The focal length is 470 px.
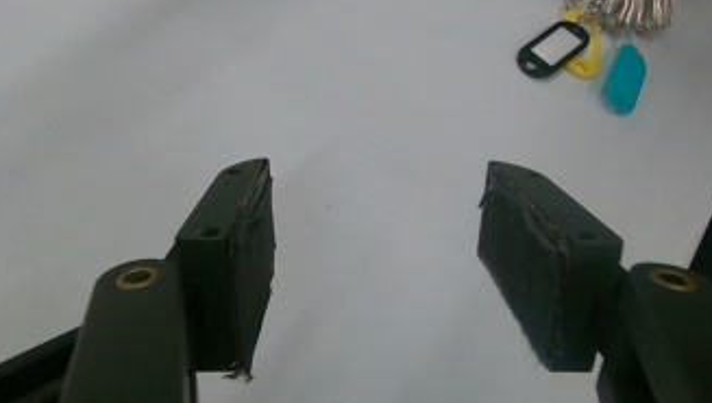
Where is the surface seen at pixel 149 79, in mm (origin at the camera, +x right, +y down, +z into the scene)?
(-88, -52, 200)

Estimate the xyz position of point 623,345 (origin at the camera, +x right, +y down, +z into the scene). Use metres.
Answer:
(0.041, 0.022, 0.073)

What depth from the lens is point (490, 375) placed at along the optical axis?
178mm

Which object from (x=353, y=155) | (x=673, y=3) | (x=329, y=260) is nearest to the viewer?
(x=329, y=260)

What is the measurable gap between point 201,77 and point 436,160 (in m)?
0.110

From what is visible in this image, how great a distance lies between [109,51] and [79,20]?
0.071ft

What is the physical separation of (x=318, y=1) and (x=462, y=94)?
8.6 centimetres

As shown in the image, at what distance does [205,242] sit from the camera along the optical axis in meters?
0.076

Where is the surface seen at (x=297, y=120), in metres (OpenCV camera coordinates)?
(-0.026, -0.035, 0.206)

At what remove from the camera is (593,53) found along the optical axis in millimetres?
258

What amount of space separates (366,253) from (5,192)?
0.444 ft

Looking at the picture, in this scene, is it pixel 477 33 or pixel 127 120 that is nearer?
pixel 127 120

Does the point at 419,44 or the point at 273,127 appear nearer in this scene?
the point at 273,127

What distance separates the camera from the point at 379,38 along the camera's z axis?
235 mm

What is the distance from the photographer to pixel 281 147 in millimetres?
199

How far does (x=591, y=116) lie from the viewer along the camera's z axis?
242mm

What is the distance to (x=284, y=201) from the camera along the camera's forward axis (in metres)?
0.190

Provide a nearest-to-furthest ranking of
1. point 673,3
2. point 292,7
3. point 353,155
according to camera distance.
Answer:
1. point 353,155
2. point 292,7
3. point 673,3

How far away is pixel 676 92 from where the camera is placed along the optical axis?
0.862 feet

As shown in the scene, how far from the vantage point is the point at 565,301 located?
3.17 inches

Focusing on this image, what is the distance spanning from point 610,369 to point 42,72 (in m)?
0.220

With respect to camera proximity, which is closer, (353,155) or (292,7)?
(353,155)

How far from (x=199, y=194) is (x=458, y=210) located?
0.107 m
